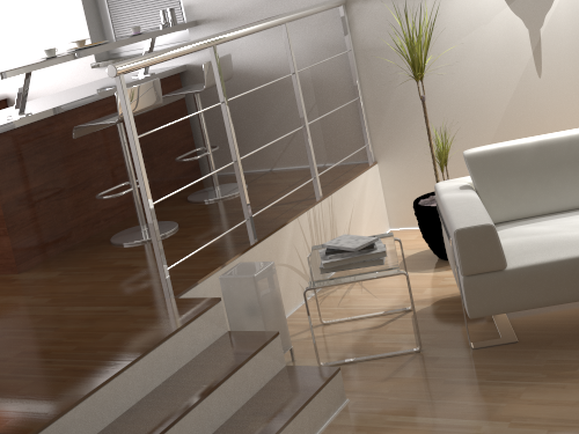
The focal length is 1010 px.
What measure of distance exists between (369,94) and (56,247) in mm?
2108

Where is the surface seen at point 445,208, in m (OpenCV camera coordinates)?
(0.69, -0.04, 4.53)

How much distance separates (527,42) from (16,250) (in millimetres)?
3039

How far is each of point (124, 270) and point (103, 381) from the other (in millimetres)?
1437

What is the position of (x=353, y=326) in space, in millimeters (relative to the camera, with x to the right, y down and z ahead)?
(308, 525, 4967)

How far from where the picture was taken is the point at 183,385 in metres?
3.87

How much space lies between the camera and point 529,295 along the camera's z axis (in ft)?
13.8

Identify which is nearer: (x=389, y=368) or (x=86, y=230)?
(x=389, y=368)

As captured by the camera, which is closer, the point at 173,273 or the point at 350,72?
the point at 173,273

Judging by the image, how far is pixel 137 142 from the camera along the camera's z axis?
4.30 metres

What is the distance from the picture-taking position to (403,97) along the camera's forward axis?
6.15 m

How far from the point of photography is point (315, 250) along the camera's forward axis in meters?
4.91

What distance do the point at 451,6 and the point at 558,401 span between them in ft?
9.00

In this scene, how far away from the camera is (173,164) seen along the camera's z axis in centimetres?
664

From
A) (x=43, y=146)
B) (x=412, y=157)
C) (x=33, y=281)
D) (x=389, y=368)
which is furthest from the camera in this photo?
(x=412, y=157)

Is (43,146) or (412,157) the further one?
(412,157)

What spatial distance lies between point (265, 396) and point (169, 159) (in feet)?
9.52

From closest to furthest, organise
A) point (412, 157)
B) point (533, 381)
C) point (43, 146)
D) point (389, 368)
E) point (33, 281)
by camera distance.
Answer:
point (533, 381)
point (389, 368)
point (33, 281)
point (43, 146)
point (412, 157)

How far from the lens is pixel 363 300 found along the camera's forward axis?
531 cm

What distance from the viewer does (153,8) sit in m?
6.95

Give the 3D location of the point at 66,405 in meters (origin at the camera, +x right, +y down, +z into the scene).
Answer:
(-0.76, 0.64, 3.50)

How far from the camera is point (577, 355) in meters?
4.18

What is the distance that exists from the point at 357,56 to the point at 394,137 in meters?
0.55
